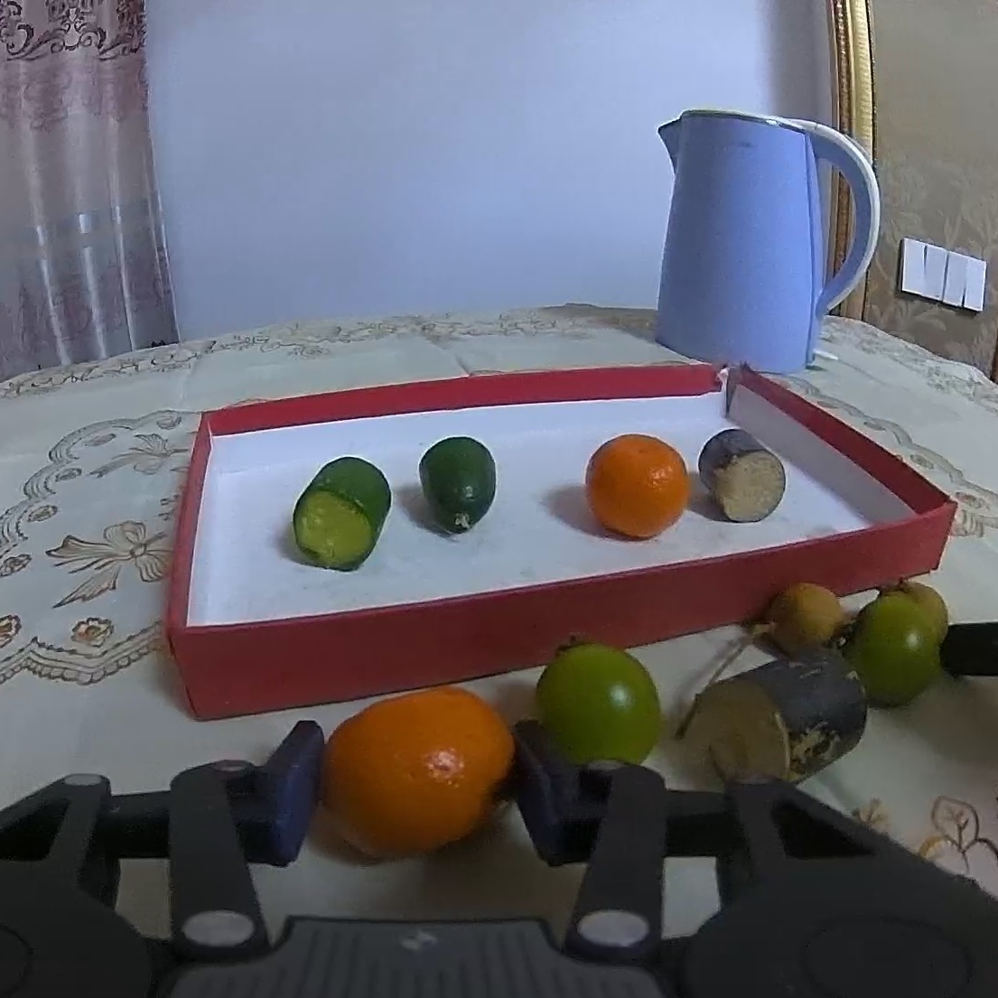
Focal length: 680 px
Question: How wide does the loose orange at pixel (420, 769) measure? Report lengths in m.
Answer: 0.039 metres

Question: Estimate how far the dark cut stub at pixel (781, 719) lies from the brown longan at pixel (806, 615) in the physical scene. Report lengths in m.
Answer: 0.070 metres

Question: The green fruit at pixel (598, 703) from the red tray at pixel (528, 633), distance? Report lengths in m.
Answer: 0.042 metres

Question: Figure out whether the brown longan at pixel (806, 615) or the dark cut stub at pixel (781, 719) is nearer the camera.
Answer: The dark cut stub

